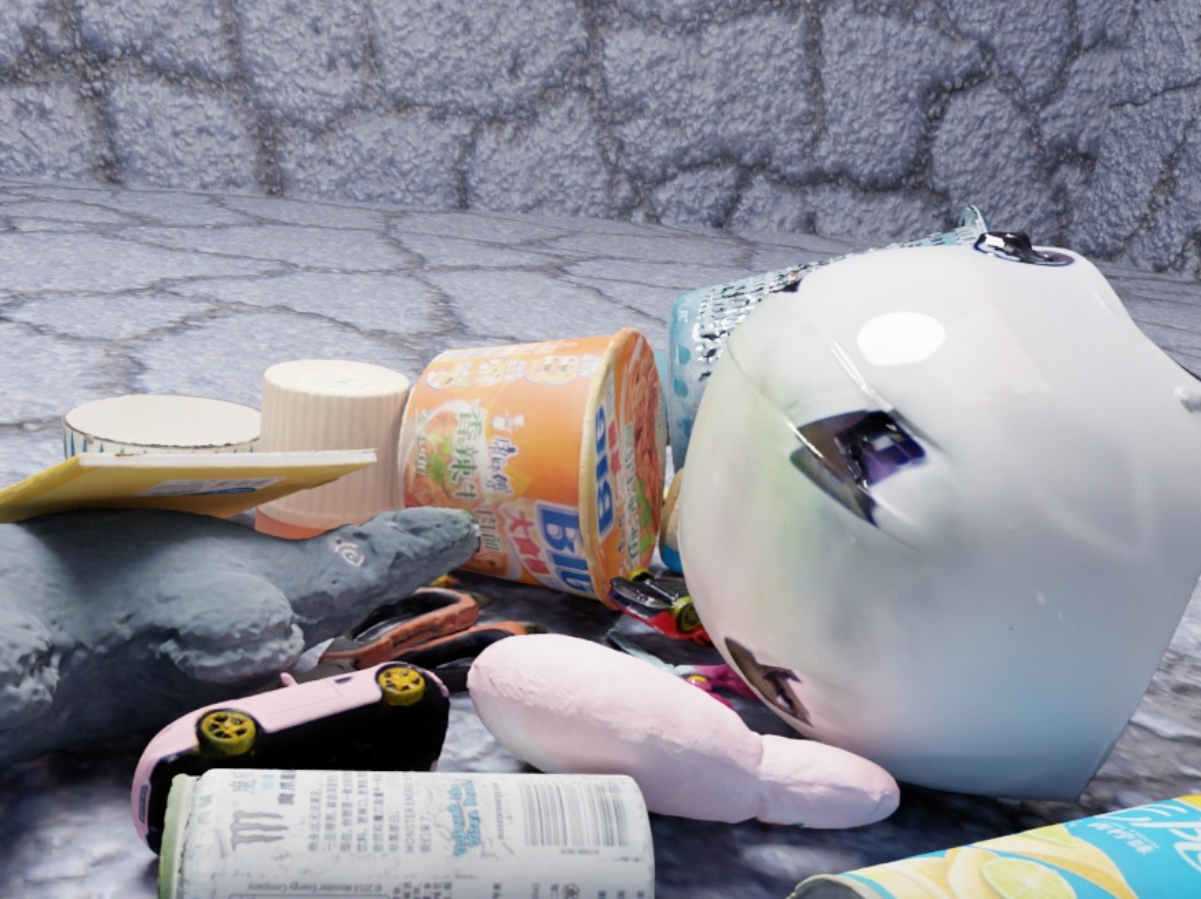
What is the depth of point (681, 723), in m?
0.44
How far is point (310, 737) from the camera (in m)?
0.43
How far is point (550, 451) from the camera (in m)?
0.64
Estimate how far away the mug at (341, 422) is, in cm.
70.3
